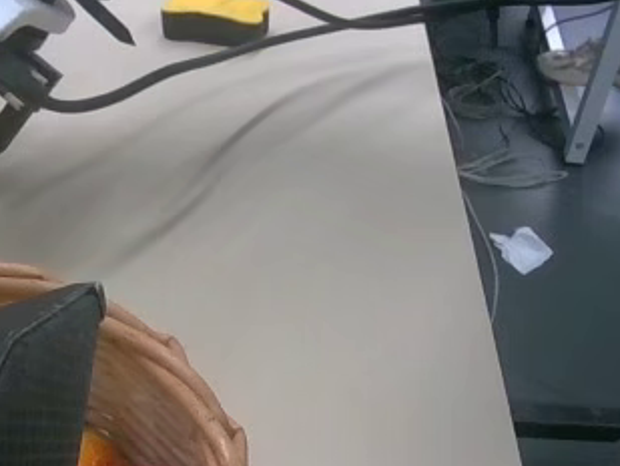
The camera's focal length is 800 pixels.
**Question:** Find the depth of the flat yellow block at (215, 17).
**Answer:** 50 cm.

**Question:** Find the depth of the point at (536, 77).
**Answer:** 155 cm.

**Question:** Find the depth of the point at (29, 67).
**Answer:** 35 cm.

